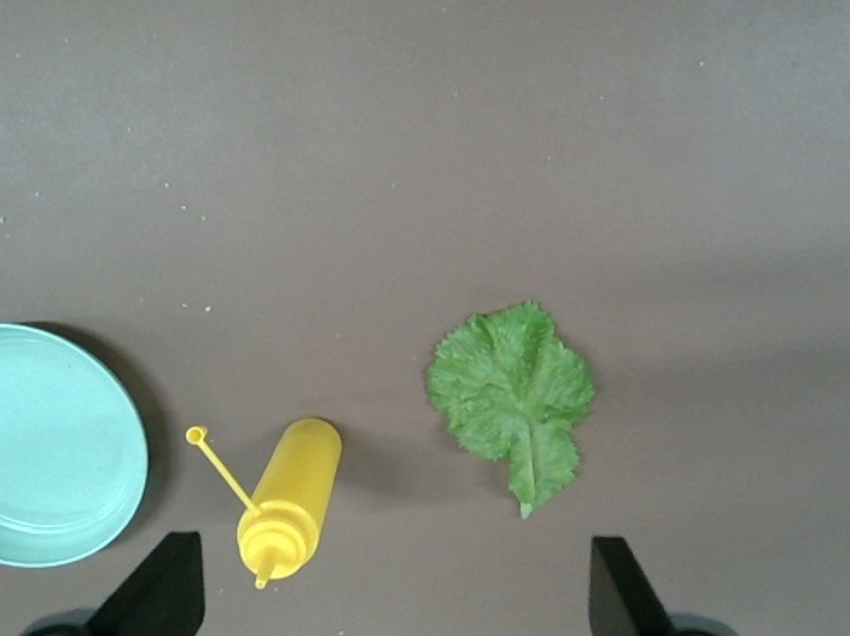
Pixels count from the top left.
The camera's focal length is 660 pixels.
Quick check: fingertips to the leaf, along the approach axis, how far?
=> 333 mm forward.
Quick check: fingertips to the yellow squeeze bottle, along the approach axis, how far?
=> 203 mm forward.
I need to center on the leaf. Shift left or right?
=> Confirmed: right.
The yellow squeeze bottle sits on which side of the fingers, left or right?
=> For the yellow squeeze bottle, it's left.
